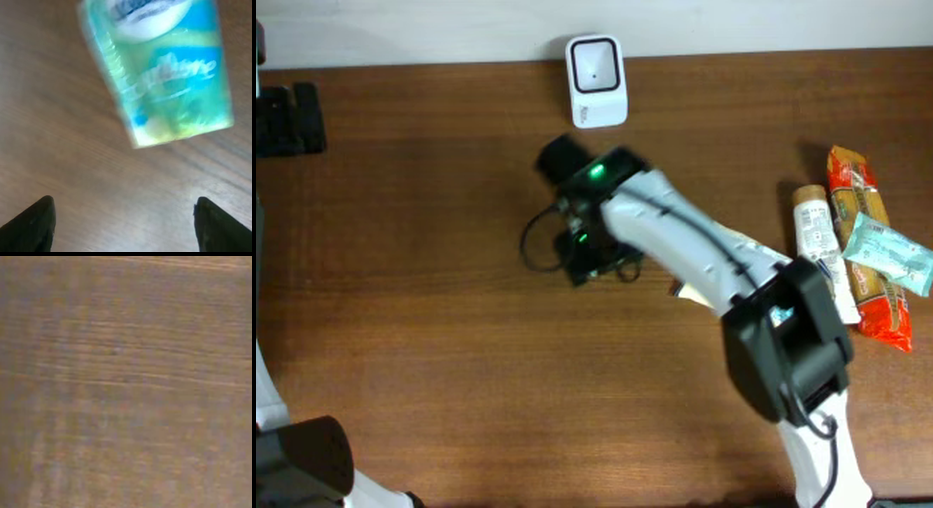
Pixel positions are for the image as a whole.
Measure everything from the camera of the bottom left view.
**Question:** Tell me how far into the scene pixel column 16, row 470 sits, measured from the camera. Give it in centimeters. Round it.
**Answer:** The depth is 43 cm.

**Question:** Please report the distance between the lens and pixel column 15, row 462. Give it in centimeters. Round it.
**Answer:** It's roughly 43 cm from the lens.

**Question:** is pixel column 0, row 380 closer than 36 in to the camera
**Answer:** yes

